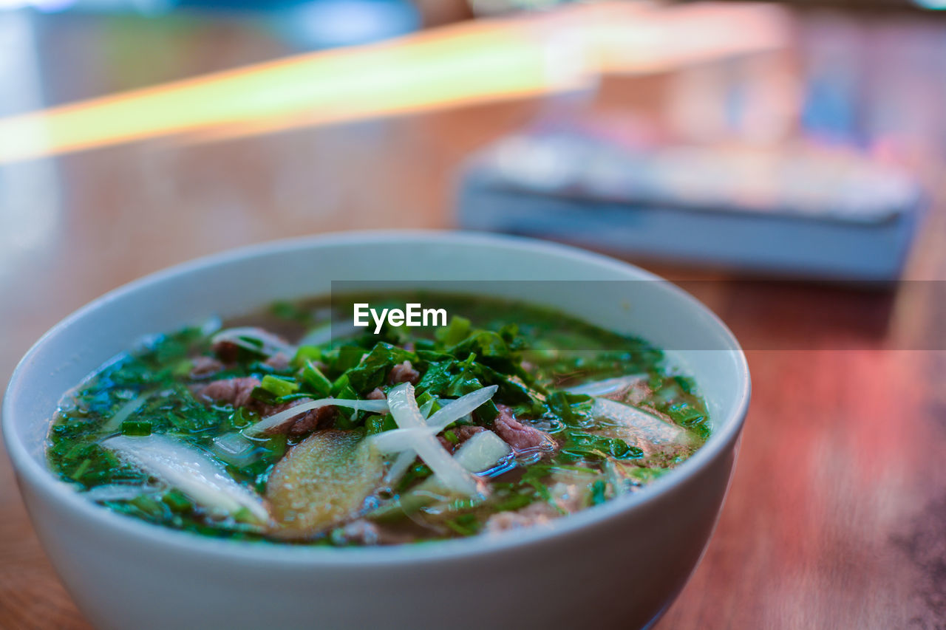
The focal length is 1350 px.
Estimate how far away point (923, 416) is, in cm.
42.1
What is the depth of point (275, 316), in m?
0.408
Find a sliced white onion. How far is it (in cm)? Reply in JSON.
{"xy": [188, 472], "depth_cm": 31.0}
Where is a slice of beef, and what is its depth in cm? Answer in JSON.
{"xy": [246, 400], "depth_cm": 34.3}
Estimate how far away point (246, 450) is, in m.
0.325
